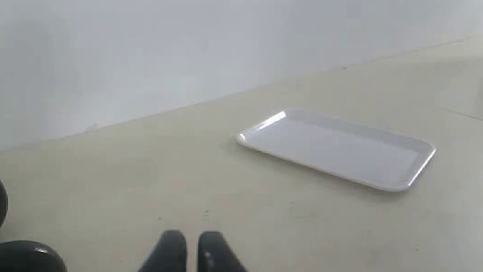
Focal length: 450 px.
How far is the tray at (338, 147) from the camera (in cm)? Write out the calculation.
Actual size ≈ 23.5 cm
Edge pixels: (250, 127), (422, 170)
Size in pixels = √((422 − 250)² + (170 − 127)²) = 177 px
Depth = focal length × actual size / size in pixels = 450 × 23.5 / 177 = 59.7 cm
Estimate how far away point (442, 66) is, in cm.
99.5
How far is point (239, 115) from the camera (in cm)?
71.4
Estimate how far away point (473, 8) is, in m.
1.208
